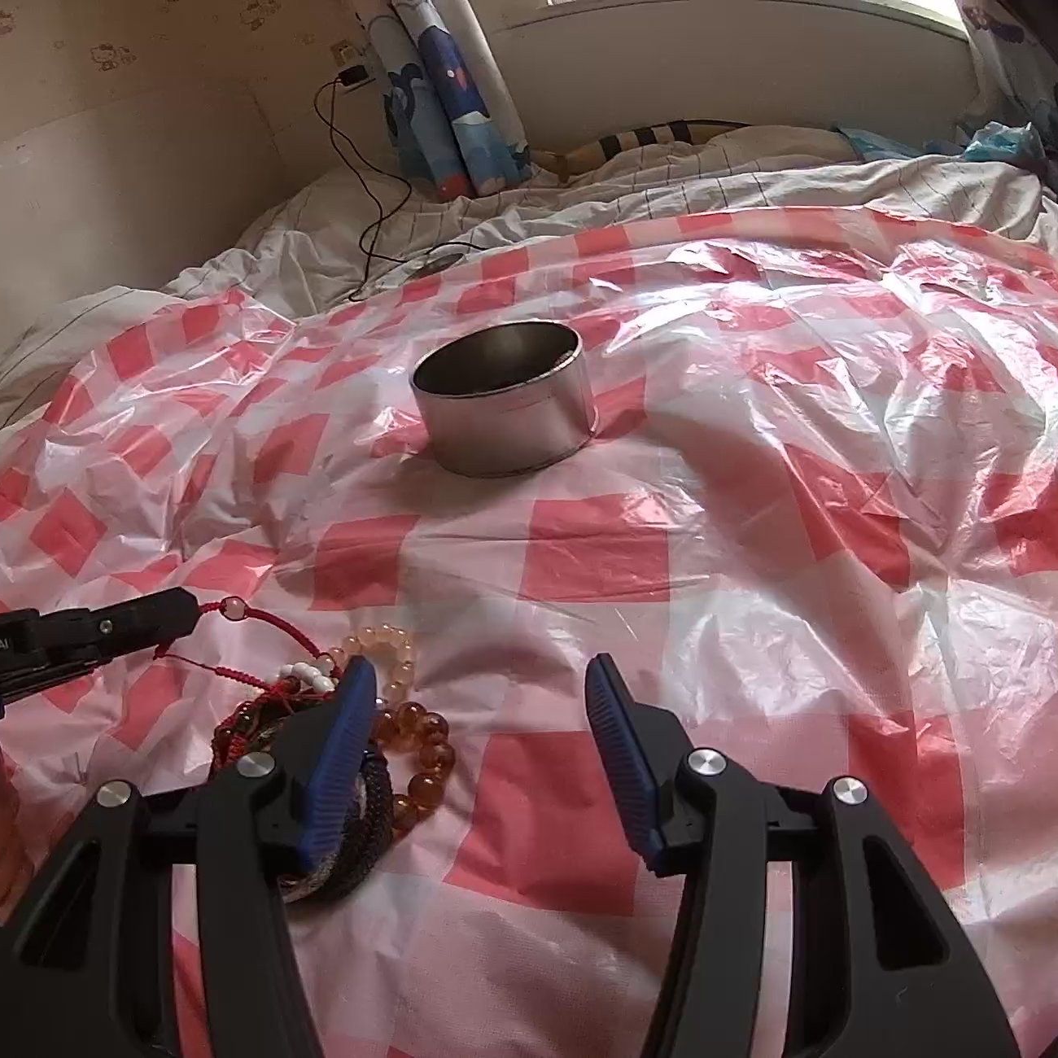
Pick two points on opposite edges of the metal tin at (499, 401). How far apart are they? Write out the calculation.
Real span ≈ 8.9 cm
Edges: (423, 420), (588, 379)
Span in the image = sqrt((588 - 423)^2 + (420 - 379)^2) = 170 px
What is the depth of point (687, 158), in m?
0.588
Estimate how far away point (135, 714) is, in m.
0.203
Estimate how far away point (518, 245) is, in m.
0.593
